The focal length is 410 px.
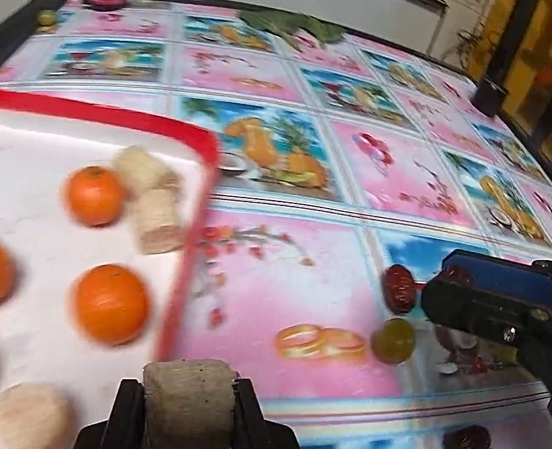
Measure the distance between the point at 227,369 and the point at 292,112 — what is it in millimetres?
315

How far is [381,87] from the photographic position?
0.541m

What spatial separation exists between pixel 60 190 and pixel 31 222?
0.032 m

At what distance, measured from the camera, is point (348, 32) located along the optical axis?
71.5 cm

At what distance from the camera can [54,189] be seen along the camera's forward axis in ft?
0.734

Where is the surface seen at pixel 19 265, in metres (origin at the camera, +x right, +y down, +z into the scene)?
(-0.130, 0.018, 0.177)

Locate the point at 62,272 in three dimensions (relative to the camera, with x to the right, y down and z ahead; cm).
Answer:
(-10.7, 2.2, 18.4)

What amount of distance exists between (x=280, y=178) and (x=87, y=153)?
141 mm

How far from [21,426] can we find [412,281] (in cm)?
22.3

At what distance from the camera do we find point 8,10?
103.4 cm

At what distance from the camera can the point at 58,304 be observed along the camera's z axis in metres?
0.170

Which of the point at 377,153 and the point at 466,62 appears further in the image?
the point at 466,62

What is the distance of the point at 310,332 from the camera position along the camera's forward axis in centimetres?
21.2

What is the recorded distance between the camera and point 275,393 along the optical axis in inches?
7.10

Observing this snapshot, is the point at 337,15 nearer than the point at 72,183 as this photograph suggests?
No

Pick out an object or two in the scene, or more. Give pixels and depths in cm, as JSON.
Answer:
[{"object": "red date", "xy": [399, 286], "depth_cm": 23.8}, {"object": "red-rimmed white tray", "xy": [87, 108], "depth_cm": 25.7}, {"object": "green fruit", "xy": [393, 340], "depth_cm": 20.3}, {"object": "pale beige fruit chunk", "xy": [189, 399], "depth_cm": 10.1}, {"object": "little yellow-green fruit", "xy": [47, 16], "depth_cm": 44.3}, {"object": "dark cup", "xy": [491, 95], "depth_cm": 63.2}]

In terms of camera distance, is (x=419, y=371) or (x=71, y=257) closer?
(x=71, y=257)

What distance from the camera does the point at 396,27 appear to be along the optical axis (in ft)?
4.679
